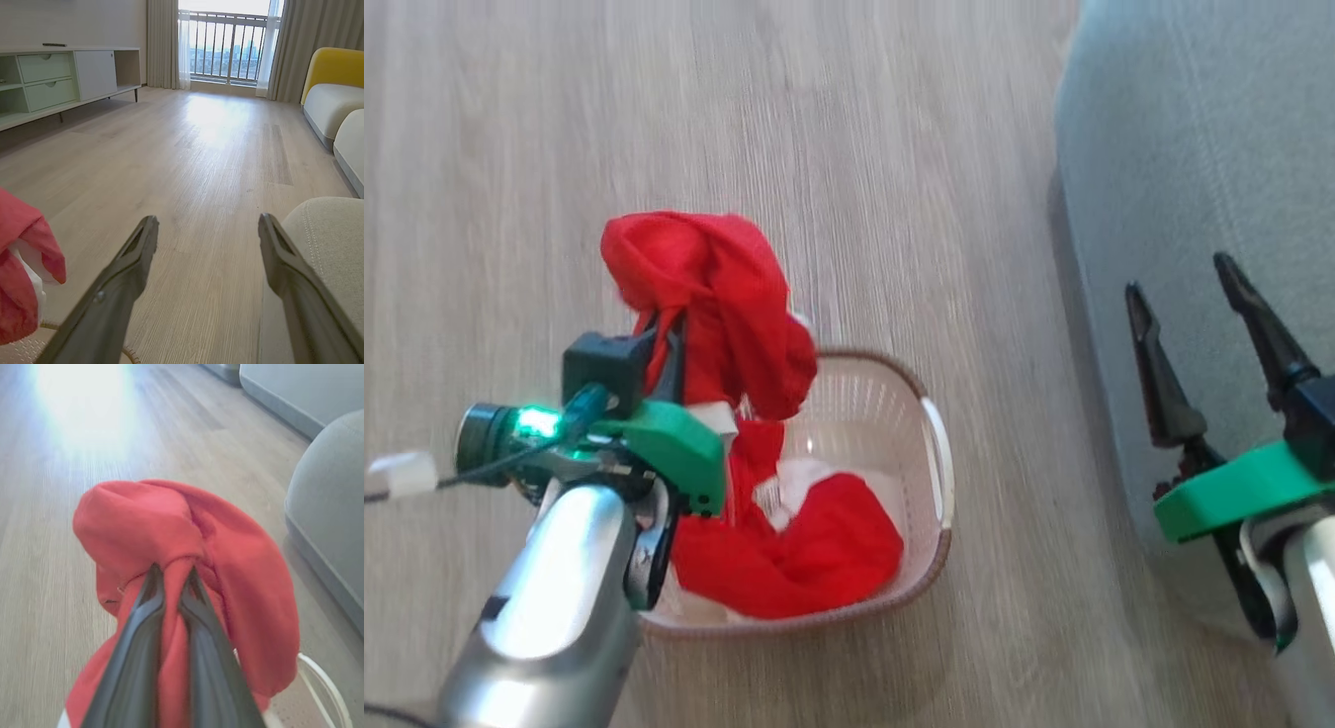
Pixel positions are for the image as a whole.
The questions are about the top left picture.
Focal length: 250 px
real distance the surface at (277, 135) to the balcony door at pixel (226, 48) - 2.08 meters
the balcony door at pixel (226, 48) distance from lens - 3.36 meters
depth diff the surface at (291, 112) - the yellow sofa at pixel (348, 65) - 0.39 meters
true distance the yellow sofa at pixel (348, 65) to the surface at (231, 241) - 2.35 meters
